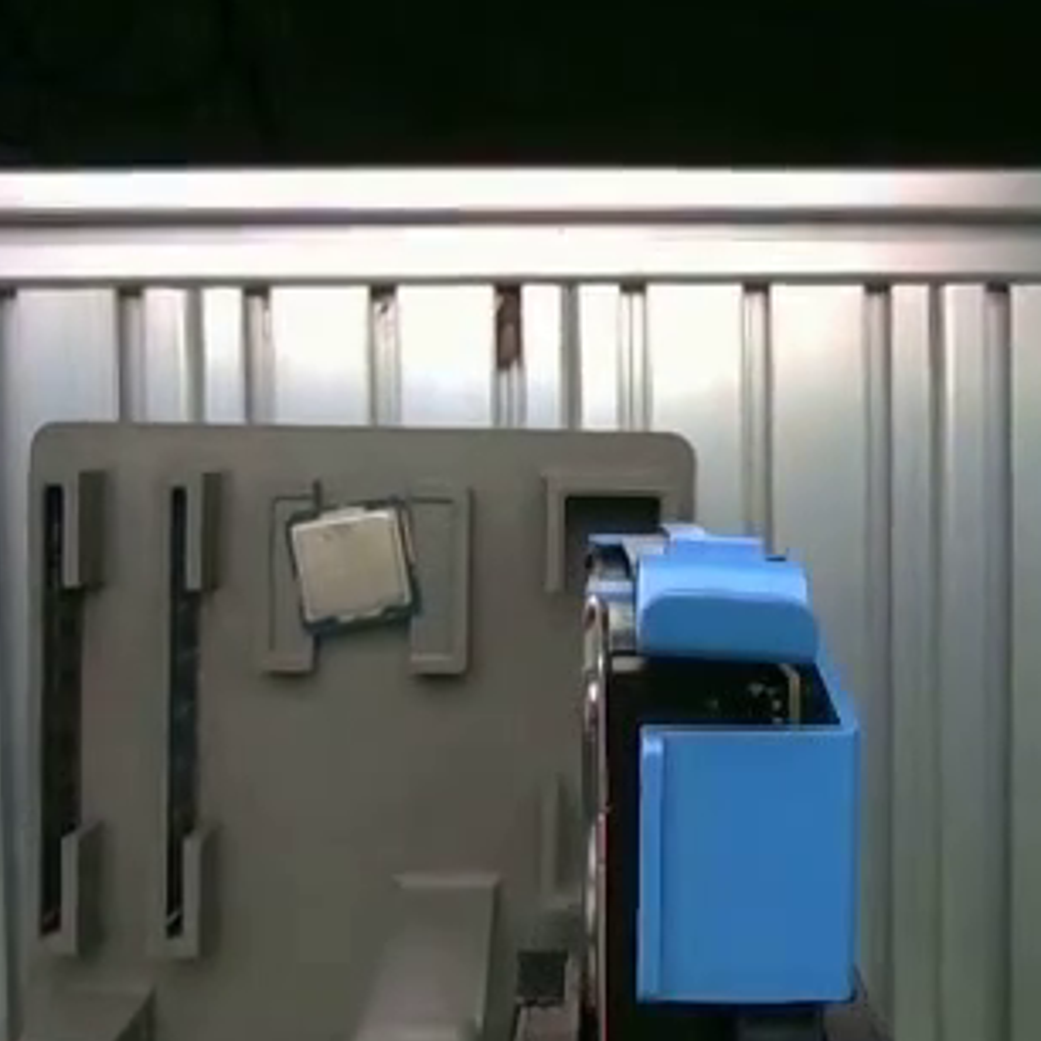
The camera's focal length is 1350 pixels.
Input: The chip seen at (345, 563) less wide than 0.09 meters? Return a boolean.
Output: true
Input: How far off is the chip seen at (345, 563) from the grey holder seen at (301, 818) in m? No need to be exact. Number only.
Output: 0.08
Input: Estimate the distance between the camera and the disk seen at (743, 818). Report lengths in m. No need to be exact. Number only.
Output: 0.12
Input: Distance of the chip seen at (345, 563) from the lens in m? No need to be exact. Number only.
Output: 0.41
